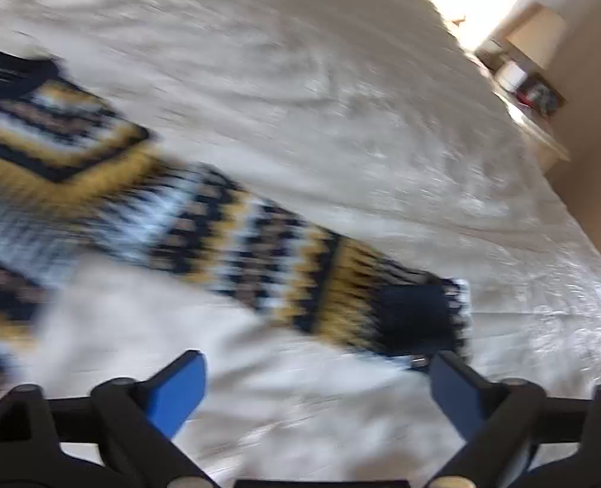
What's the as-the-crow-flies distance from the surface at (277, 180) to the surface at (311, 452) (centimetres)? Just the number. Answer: 28
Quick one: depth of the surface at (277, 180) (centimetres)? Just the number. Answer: 48
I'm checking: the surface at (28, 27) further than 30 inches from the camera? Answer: no
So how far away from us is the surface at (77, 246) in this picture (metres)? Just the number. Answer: 0.31
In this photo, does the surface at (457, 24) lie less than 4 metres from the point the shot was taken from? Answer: yes
